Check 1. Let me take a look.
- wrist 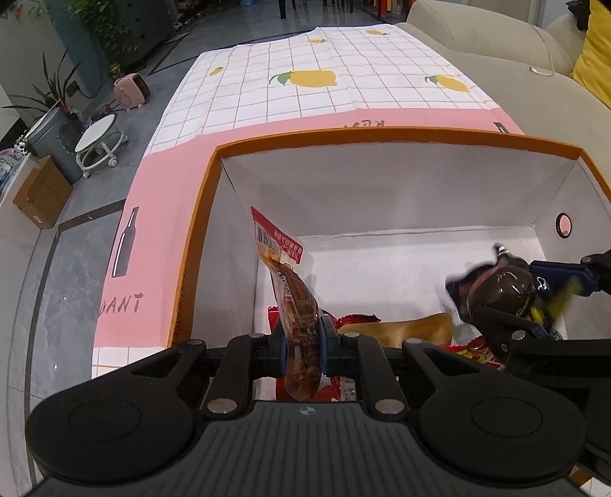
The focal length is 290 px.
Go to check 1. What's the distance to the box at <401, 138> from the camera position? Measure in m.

0.159

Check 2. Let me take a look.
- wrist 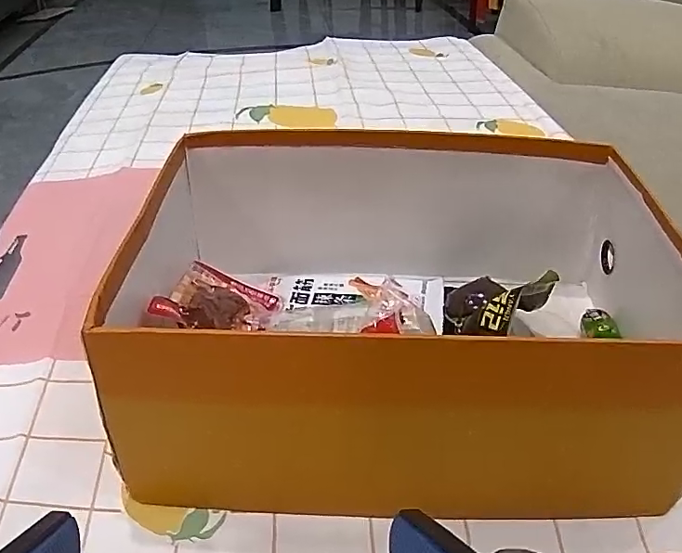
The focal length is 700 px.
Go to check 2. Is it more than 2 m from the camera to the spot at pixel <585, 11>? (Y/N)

N.

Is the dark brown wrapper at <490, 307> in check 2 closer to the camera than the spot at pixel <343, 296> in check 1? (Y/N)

N.

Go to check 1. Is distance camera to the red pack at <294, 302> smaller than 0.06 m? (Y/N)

N.

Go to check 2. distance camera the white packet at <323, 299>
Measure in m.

0.463

